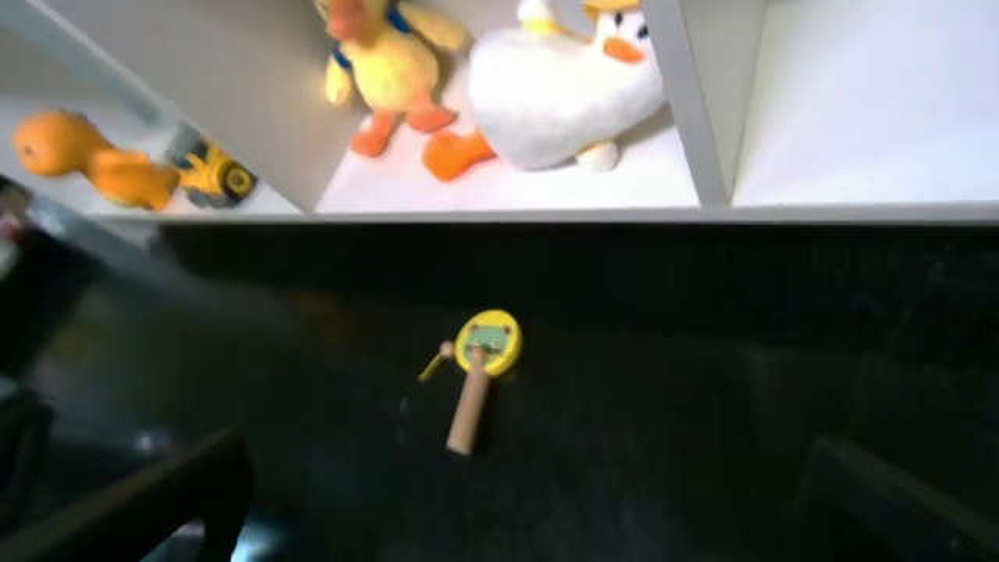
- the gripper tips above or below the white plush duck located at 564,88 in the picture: Below
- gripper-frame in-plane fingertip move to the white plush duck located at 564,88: Right: 3cm, up: 4cm
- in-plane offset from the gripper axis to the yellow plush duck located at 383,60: Left: 9cm, up: 4cm
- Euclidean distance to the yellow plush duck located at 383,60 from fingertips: 35cm
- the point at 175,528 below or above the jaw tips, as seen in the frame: Below
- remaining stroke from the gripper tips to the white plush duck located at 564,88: 20cm
